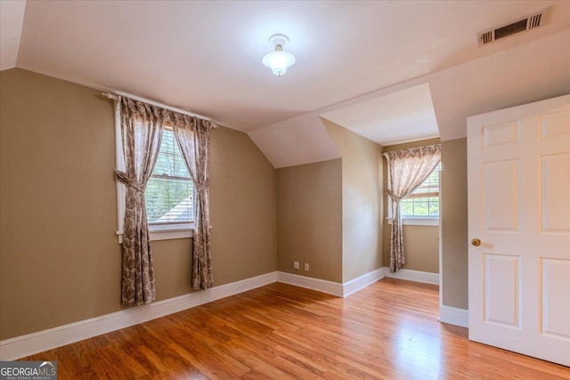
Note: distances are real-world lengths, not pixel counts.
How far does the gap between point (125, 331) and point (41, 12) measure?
2.85m

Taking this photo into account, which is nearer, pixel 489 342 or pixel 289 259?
pixel 489 342

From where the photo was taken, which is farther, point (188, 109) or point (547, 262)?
point (188, 109)

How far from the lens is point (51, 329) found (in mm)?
2361

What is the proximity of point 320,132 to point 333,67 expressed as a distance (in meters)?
1.35

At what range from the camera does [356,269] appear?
4059 millimetres

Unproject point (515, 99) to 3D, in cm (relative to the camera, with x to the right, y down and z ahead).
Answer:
(211, -83, 236)

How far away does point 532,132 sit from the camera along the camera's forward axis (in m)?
2.18

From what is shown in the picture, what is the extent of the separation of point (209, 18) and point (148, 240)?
7.72 feet

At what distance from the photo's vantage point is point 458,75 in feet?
7.64

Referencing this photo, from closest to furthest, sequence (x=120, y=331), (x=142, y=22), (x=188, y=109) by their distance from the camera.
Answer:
1. (x=142, y=22)
2. (x=120, y=331)
3. (x=188, y=109)

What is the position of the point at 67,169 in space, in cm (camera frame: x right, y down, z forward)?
(-213, -20, 251)

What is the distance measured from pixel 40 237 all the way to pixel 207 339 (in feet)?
5.94

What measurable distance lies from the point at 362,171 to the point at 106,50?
363 centimetres

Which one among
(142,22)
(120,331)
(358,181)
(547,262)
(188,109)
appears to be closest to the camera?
(142,22)

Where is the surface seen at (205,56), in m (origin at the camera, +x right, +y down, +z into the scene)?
(-0.67, -1.11, 2.14)

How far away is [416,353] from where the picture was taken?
88.7 inches

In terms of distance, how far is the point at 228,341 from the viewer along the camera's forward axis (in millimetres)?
2510

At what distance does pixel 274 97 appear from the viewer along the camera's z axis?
9.68ft

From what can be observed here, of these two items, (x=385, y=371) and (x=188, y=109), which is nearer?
(x=385, y=371)

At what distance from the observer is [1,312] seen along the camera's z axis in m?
2.15

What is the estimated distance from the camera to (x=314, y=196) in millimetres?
4141

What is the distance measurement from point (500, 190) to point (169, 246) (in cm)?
358
